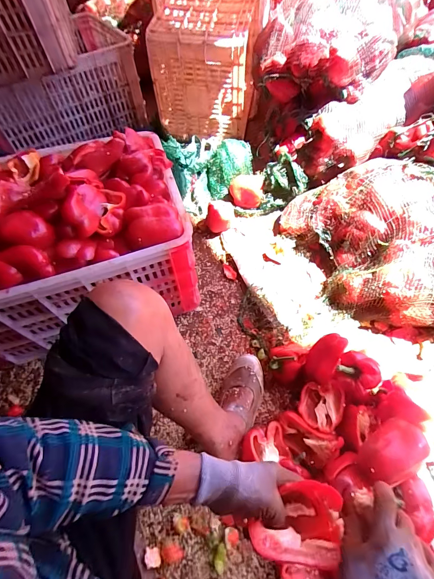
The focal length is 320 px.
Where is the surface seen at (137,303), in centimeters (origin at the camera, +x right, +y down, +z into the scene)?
(-9.5, 1.6, 38.7)

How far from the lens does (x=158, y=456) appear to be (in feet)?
1.16

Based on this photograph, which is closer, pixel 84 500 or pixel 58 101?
pixel 84 500

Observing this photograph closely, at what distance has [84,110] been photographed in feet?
3.25

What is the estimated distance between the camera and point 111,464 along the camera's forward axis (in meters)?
0.33

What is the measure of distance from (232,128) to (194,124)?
0.434 ft

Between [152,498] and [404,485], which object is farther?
[404,485]

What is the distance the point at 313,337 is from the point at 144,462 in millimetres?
523

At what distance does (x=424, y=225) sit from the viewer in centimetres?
67.6

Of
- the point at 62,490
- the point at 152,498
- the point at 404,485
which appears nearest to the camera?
the point at 62,490

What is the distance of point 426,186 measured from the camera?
0.73 m

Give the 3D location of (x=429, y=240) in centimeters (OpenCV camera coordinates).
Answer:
(47.6, -10.9, 67.9)

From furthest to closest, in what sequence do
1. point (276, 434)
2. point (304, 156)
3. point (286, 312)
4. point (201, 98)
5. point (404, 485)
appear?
point (201, 98) > point (304, 156) > point (286, 312) > point (276, 434) > point (404, 485)

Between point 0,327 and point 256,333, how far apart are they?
539mm

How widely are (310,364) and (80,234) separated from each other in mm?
526

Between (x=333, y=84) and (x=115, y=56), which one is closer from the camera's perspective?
(x=333, y=84)

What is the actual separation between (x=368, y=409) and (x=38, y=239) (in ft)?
2.31

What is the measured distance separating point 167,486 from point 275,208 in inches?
32.14

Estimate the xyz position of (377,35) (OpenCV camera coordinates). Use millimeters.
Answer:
(419, -662, 786)

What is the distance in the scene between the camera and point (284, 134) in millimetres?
962

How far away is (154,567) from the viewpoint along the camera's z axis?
569mm

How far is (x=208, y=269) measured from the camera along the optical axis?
2.972 ft

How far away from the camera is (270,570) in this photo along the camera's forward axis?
0.57m
